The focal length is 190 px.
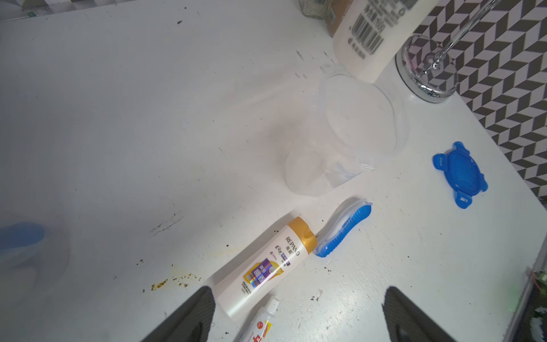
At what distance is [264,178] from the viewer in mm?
256

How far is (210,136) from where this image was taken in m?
0.251

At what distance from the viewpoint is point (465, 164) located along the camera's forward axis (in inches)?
14.55

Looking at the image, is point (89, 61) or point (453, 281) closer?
point (89, 61)

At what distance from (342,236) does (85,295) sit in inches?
10.73

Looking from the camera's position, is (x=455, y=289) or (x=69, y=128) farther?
(x=455, y=289)

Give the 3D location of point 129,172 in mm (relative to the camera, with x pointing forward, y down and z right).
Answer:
(214, -11, -181)

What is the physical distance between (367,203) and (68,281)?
1.104 ft

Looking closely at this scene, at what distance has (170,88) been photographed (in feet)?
0.833

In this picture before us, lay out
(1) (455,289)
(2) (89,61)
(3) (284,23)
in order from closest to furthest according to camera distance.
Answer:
1. (2) (89,61)
2. (1) (455,289)
3. (3) (284,23)

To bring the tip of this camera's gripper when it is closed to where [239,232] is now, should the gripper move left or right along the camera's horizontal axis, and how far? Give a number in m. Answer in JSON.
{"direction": "left", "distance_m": 0.061}

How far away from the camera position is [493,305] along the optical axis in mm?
306

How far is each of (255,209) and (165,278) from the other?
0.374 ft

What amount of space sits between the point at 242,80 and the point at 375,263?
0.315 meters

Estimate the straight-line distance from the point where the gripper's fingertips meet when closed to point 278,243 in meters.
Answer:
0.123

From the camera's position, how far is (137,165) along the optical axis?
0.717ft

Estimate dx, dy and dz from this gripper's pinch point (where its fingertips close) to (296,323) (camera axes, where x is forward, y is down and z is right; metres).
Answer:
(0.127, 0.101, 0.006)

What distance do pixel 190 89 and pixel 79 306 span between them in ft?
0.810

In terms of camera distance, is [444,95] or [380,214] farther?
[444,95]

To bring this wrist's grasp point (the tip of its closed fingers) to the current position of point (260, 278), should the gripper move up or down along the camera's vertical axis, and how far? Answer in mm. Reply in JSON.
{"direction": "down", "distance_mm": 43}

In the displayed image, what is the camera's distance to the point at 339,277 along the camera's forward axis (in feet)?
0.822

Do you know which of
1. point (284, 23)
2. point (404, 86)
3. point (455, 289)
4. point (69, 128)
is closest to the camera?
point (69, 128)

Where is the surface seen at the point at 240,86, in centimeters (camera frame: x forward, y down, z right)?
(28.5, -13.5, -7.3)

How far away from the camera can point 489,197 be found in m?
0.376

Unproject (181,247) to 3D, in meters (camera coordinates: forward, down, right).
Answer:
(0.209, 0.066, -0.120)

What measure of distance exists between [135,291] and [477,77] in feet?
2.458

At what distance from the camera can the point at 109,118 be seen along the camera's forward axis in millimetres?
224
